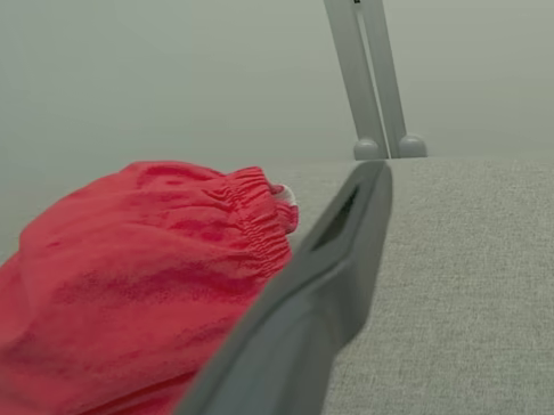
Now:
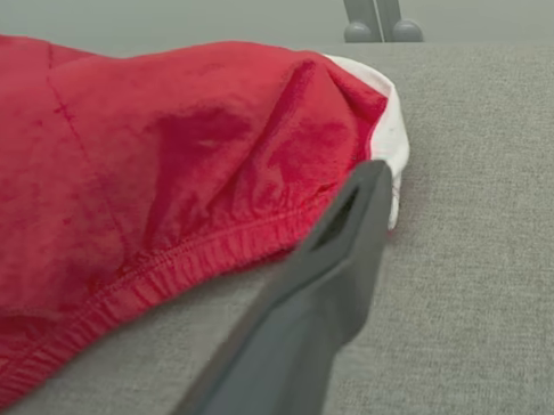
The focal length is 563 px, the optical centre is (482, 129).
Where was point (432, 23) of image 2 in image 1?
[437, 138]
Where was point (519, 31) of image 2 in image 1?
[515, 140]
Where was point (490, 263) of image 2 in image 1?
[520, 345]
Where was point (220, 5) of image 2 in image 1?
[238, 127]
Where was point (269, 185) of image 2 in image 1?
hidden
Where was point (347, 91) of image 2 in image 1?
hidden
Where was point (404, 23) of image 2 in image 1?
[408, 138]
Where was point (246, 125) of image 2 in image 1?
hidden
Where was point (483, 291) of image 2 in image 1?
[517, 368]
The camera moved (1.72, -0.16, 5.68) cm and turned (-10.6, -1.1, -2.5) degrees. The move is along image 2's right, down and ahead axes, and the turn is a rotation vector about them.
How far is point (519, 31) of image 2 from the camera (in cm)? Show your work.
In image 1: (515, 140)
Lens distortion: small
Without the rotation = (515, 140) rotated by (10.6, 1.1, 2.5) degrees = (528, 37)
Parallax in x = 528 - 519 = 9 px, too small to triangulate
Estimated depth: about 75.9 cm
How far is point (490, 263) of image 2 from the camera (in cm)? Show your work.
In image 1: (520, 345)
Lens distortion: small
Without the rotation = (520, 345) rotated by (10.6, 1.1, 2.5) degrees = (522, 234)
Parallax in x = 522 - 490 = 32 px
Pixels from centre = 522 - 482 = 40 px
Depth = (focal length * move right - pixels from centre * move ahead) / parallax = (563 * 1.72 - 40 * 5.68) / 32 = (968.36 - 227.2) / 32 = 741.16 / 32 = 23.2 cm
